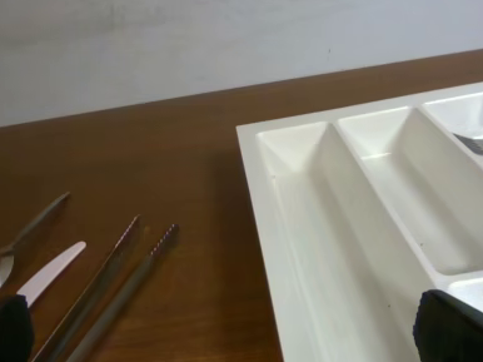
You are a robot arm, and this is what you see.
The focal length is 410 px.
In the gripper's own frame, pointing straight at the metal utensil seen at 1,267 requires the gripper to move down.
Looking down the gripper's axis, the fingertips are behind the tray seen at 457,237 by 0.191 m.
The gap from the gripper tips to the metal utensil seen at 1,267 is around 0.333 m.
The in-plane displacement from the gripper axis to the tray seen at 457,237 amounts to 0.180 m to the right and 0.114 m down.
